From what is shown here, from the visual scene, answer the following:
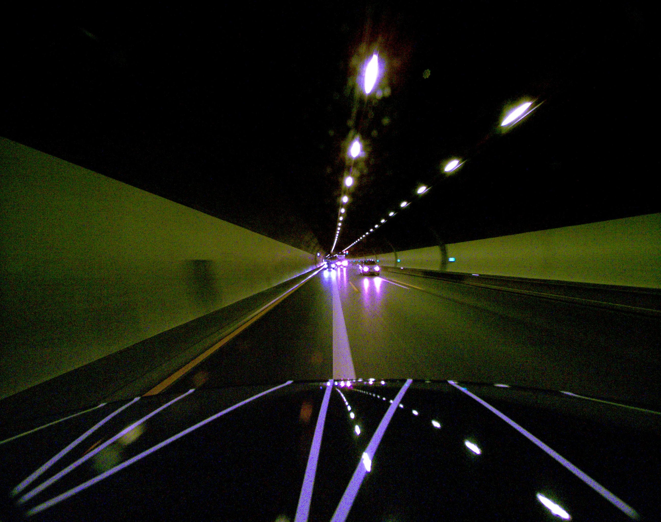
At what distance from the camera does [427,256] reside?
3157cm

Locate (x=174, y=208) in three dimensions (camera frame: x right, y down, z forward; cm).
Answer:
(-382, -133, 564)

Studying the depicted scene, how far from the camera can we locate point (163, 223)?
538cm

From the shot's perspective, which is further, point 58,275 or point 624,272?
point 624,272

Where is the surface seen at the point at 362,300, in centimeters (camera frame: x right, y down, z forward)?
(134, 158, 1007)

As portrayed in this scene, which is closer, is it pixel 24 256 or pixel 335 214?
pixel 24 256

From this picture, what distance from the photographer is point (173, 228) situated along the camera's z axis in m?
5.75

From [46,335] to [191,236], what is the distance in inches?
149

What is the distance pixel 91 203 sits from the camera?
3.74m

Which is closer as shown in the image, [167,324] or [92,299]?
[92,299]

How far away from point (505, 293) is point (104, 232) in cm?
1287

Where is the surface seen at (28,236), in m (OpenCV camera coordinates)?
(-3.97, -0.36, 3.03)

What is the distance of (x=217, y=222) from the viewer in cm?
773

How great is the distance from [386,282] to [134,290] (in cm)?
1486

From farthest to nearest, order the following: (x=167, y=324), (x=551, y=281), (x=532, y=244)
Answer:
1. (x=532, y=244)
2. (x=551, y=281)
3. (x=167, y=324)

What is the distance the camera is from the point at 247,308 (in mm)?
8232

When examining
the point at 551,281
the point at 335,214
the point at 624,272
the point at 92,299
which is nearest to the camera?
the point at 92,299

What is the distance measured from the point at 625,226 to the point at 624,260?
150 cm

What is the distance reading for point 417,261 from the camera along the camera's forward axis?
35.1 meters

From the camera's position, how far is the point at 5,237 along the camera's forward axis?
9.29 ft

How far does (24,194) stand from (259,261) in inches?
380

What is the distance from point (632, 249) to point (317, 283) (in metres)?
16.1

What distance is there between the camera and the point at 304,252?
31.5 meters
